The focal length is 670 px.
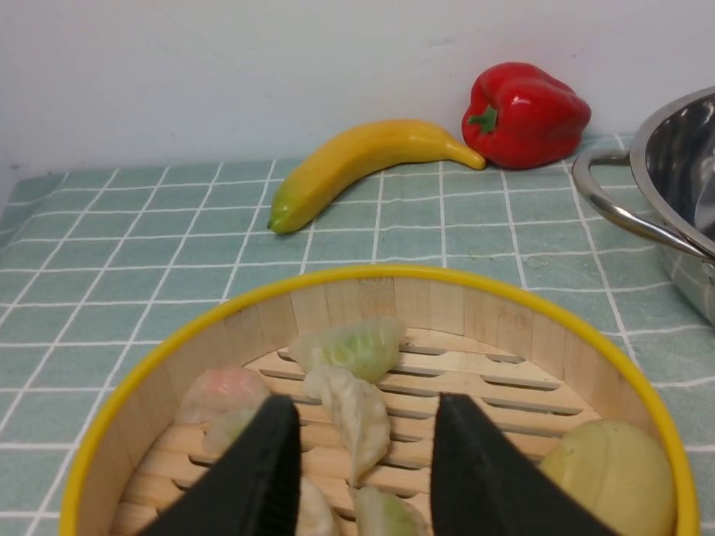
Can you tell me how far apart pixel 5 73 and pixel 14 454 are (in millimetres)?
337

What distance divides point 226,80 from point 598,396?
14.44 inches

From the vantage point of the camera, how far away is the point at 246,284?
1.345ft

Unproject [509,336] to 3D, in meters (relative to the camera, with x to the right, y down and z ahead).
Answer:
(0.075, 0.034, 0.331)

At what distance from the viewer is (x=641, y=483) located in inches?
8.69

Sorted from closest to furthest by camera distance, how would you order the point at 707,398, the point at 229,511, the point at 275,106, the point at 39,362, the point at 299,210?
the point at 229,511 < the point at 707,398 < the point at 39,362 < the point at 299,210 < the point at 275,106

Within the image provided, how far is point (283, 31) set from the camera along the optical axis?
0.496 m

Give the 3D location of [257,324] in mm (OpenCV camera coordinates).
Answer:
(-51, 28, 338)

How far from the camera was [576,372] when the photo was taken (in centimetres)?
30.6

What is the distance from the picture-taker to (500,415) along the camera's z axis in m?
0.301

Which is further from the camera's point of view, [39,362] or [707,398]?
[39,362]

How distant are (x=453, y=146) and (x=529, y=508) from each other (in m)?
0.447

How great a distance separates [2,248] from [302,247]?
22.1cm

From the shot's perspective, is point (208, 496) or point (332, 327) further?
point (332, 327)

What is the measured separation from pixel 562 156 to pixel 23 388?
38.7 cm

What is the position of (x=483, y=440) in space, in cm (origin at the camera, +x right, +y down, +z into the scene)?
(1.8, 2.5, 9.6)

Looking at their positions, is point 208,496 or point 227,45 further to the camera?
point 227,45

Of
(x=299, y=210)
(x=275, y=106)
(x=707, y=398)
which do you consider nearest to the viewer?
(x=707, y=398)

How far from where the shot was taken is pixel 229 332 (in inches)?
13.01

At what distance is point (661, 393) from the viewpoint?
1.010ft

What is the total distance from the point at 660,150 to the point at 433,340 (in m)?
0.156

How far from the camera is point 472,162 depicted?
502 mm

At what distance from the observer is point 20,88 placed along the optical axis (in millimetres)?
532
